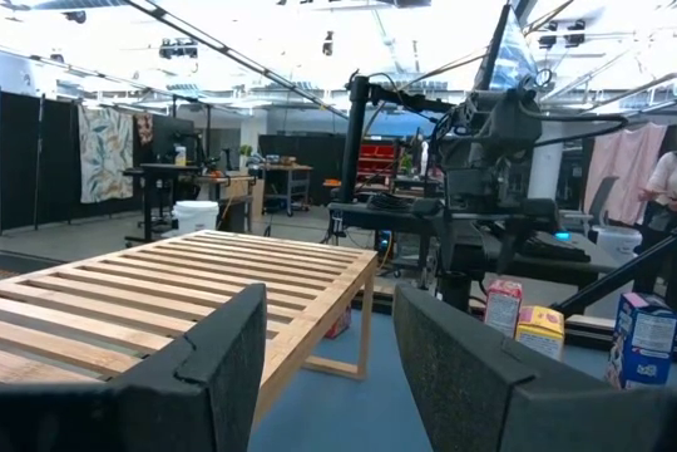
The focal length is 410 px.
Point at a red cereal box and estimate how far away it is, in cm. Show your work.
Location: (504, 299)
Endpoints: (487, 304), (518, 310)
Size in the image = √((518 − 487)² + (310 − 304)²) = 32 px
True size ≈ 2.9 cm
Distance from the camera = focal length × true size / size in the image = 410 × 2.9 / 32 = 37.2 cm
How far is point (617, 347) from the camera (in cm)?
52.7
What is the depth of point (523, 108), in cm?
51.1
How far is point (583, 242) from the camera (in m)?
1.22
